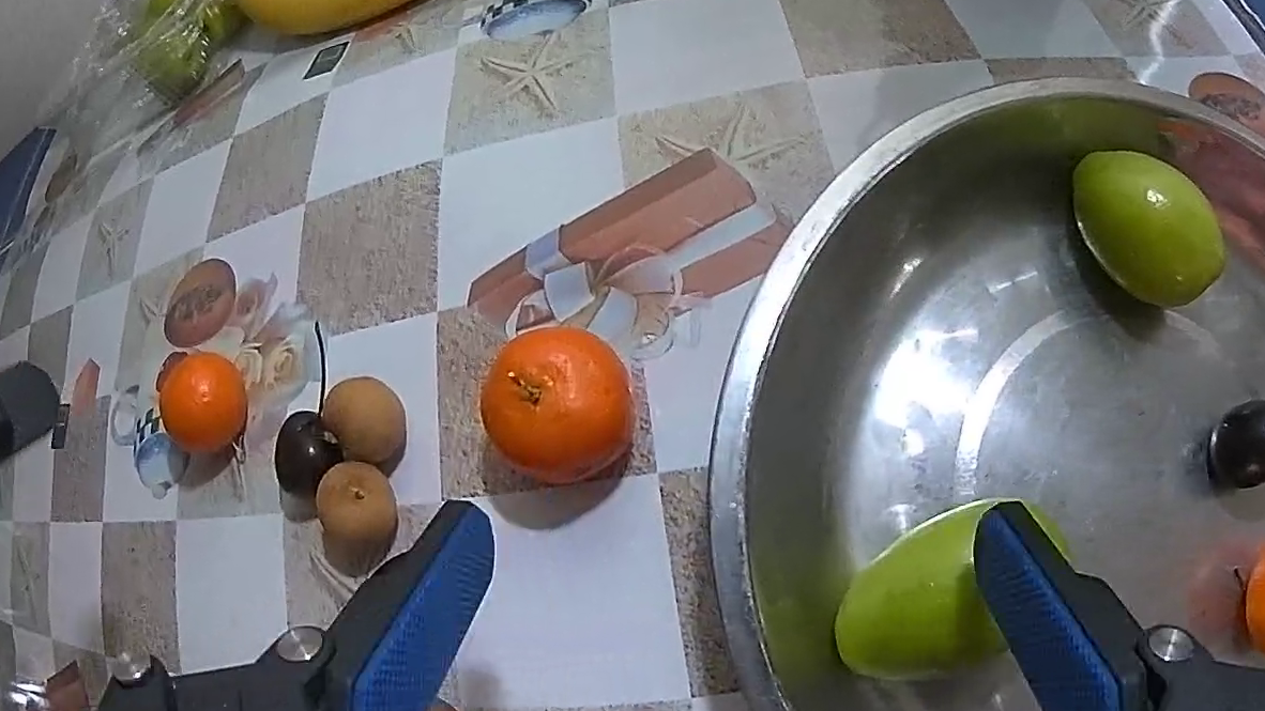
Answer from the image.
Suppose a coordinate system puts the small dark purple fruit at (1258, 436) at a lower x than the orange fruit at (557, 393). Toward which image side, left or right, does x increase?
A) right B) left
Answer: B
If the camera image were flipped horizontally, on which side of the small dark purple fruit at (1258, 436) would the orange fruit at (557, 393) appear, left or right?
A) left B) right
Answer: B
